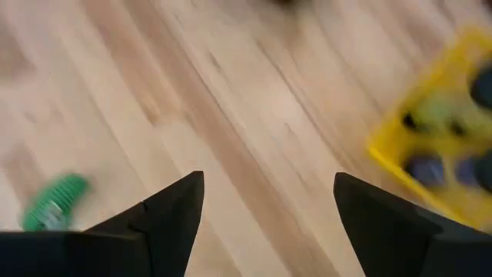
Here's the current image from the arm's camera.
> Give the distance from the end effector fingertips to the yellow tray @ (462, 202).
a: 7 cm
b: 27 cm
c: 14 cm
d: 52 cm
b
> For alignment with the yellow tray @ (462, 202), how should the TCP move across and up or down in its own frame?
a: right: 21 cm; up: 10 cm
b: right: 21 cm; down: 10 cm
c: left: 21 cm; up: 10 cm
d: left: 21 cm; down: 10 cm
b
